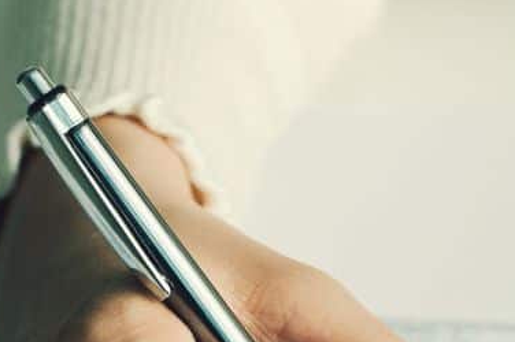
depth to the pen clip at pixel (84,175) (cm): 42.7
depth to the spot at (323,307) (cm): 46.2
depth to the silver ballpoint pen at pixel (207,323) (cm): 43.8
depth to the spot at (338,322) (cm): 46.1
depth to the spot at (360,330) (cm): 46.1
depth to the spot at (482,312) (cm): 55.4
